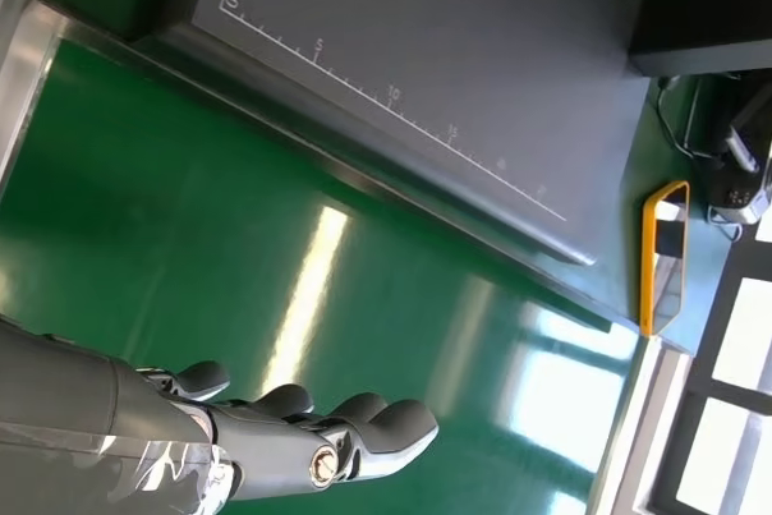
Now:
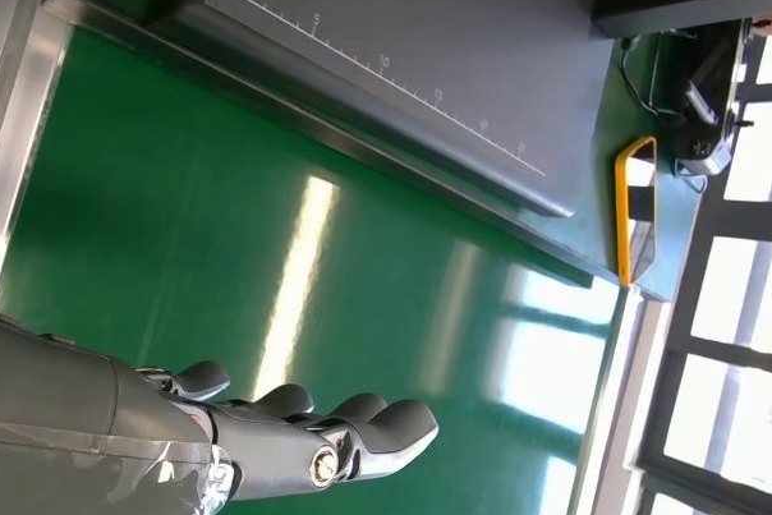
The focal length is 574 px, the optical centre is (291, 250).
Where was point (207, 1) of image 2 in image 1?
[195, 22]
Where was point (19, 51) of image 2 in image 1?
out of view
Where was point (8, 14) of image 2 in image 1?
out of view
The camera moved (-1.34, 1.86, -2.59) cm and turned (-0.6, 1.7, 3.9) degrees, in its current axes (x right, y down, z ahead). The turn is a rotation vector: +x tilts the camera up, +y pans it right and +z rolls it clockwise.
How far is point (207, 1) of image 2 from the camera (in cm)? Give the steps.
Match in image 1: (195, 22)
Lens distortion: small
Without the rotation = (195, 22) rotated by (0.6, -1.7, -3.9) degrees = (161, 21)
Shift in x = 161 - 207 = -46 px
Pixels from centre = 161 - 291 = -130 px
Depth = (focal length × move right - pixels from centre × move ahead) / shift = (574 × (-1.34) - (-130) × (-2.59)) / (-46) = (-769.16 - 336.7) / (-46) = -1105.86 / (-46) = 24.0 cm
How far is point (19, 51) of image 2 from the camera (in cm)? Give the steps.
Match in image 1: out of view, so can't triangulate
Depth by eye ≈ 27.8 cm
